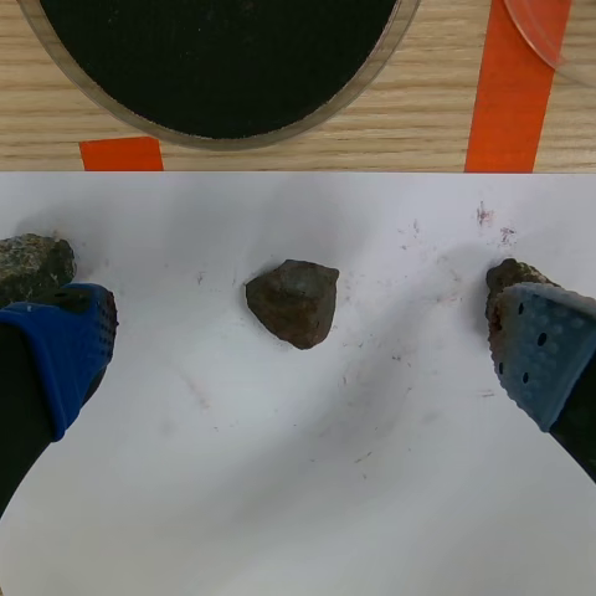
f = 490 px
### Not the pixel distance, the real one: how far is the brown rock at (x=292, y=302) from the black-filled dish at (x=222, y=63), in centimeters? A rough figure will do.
roughly 6 centimeters

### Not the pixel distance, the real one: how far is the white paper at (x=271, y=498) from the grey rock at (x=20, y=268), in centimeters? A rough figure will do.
roughly 12 centimeters

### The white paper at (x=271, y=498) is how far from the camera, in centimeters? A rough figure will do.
Approximately 18 centimeters.

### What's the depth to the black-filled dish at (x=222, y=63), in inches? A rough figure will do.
Close to 5 inches.

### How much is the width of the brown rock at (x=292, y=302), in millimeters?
roughly 25 millimeters

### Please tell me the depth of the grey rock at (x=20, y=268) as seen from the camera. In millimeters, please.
118 millimeters.

